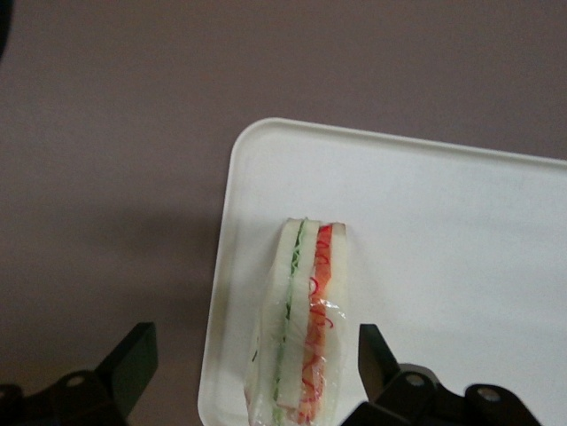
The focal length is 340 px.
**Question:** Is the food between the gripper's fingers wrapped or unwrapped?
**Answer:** Wrapped in clear plastic

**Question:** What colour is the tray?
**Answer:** The tray is white.

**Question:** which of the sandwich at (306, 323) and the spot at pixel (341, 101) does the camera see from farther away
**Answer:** spot at pixel (341, 101)

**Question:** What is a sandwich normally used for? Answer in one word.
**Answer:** Eating

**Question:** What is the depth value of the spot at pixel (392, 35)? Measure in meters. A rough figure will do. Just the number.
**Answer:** 0.27

